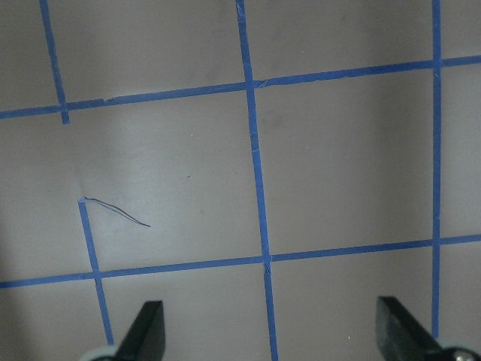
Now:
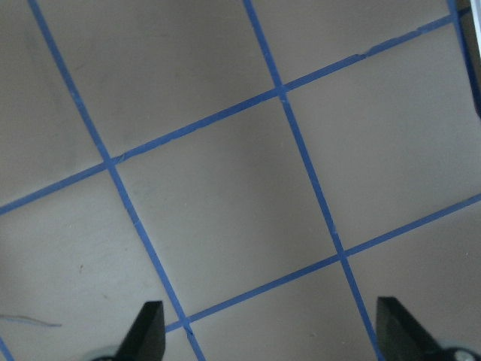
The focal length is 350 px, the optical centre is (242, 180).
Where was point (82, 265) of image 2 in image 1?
[190, 176]
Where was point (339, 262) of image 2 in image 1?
[431, 247]
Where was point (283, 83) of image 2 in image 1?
[442, 57]
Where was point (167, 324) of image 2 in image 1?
[249, 256]
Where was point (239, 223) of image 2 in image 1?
[350, 181]
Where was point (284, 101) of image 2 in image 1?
[436, 76]
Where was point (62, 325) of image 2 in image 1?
[151, 227]
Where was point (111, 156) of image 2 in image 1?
[254, 79]
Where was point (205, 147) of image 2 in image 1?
[345, 96]
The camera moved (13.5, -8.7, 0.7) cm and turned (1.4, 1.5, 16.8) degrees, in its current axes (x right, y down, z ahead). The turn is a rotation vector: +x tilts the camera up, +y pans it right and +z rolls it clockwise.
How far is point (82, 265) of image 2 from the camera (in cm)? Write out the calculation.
In image 1: (190, 176)
Lens distortion: small
Corrected for the turn = (190, 176) rotated by (-1.4, -1.5, -16.8) degrees = (183, 201)
Parallax in x = 183 - 82 = 101 px
Pixels from centre = 183 - 242 = -59 px
Depth = (focal length * move right - pixels from centre * move ahead) / parallax = (350 * 13.5 - (-59) * 0.7) / 101 = (4725 - (-41.3)) / 101 = 4766.3 / 101 = 47.2 cm
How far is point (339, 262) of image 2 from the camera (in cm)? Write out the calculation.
In image 1: (431, 247)
Lens distortion: small
Corrected for the turn = (431, 247) rotated by (-1.4, -1.5, -16.8) degrees = (432, 199)
Parallax in x = 432 - 339 = 93 px
Pixels from centre = 432 - 242 = 190 px
Depth = (focal length * move right - pixels from centre * move ahead) / parallax = (350 * 13.5 - 190 * 0.7) / 93 = (4725 - 133) / 93 = 4592 / 93 = 49.4 cm
